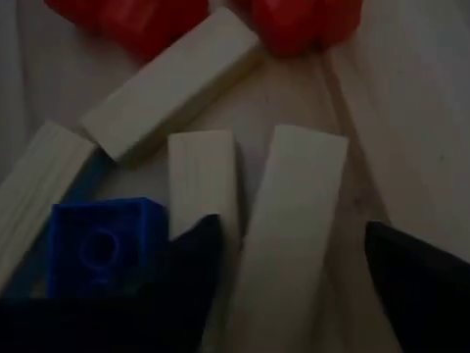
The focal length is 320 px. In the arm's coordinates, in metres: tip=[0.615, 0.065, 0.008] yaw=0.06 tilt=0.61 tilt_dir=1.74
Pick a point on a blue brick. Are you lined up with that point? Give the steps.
Blue brick: at (98, 244)
Spot straight below the gripper: (295, 232)
Error right in the image ≈ -0.064 m
Error up in the image ≈ -0.005 m
Image right, in the arm's axes = (cos(yaw), sin(yaw)) = (cos(0.06), sin(0.06)) = (0.998, 0.060)
Image up, in the arm's axes = (-sin(yaw), cos(yaw)) = (-0.060, 0.998)
Move = error right × image right + error up × image up = -0.064 × (0.998, 0.060) + (-0.005) × (-0.060, 0.998) = (-0.064, -0.009) m
Goal = tip + move = (0.615, 0.065) + (-0.064, -0.009) = (0.551, 0.056) m
Distance to move = √((-0.064)² + (-0.009)²) = 0.065 m
Lined up (within 0.02 m)? 0.065 ≥ 0.02, so no
